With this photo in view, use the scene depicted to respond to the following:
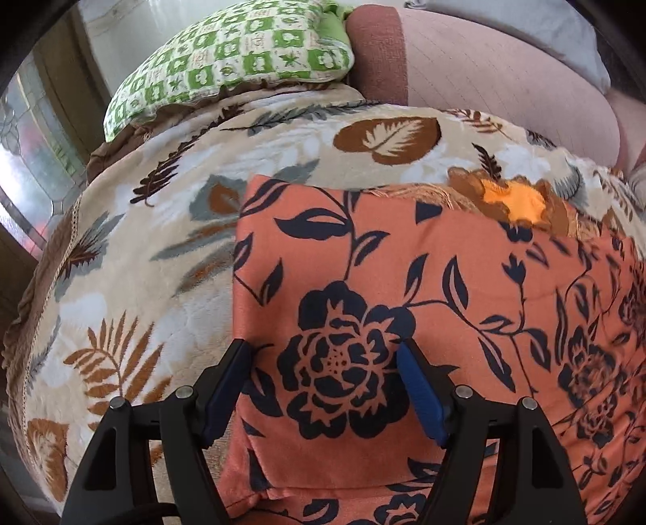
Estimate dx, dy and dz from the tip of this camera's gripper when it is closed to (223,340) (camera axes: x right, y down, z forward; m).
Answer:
(-0.060, 0.004, 0.010)

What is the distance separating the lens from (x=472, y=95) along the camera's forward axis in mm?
287

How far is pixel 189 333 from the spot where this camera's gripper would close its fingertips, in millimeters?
87

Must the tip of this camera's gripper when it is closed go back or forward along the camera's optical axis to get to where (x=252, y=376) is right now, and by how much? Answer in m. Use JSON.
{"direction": "back", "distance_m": 0.023}

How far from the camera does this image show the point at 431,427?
0.067 metres

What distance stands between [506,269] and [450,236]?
4.6cm

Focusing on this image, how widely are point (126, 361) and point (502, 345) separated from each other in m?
0.248

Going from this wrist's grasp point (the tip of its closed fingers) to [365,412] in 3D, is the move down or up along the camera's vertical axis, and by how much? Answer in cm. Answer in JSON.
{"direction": "down", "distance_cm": 2.7}

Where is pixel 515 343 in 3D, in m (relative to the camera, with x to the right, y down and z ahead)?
(0.114, 0.039, 0.109)

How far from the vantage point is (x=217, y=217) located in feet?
0.645

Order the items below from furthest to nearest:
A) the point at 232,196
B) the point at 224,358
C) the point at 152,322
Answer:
the point at 232,196 → the point at 152,322 → the point at 224,358

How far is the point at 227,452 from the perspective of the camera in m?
0.103

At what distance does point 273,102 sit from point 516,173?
33.4cm

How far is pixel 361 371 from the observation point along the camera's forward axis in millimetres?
108

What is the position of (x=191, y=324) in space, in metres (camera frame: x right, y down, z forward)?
(-0.086, 0.031, 0.146)

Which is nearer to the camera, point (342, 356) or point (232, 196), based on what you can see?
point (342, 356)

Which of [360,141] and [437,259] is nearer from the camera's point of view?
[437,259]

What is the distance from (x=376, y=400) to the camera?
0.103m

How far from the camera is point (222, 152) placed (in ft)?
0.821

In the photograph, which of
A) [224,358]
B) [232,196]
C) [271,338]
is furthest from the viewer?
[232,196]

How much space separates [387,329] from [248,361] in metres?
0.067

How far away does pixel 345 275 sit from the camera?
124mm

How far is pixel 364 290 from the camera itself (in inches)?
4.79

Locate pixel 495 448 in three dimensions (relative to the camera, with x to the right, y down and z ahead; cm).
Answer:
(9.4, 9.2, 8.4)

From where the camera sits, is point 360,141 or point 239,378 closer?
point 239,378

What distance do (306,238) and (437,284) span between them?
0.243 feet

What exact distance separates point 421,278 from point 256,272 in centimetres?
8.6
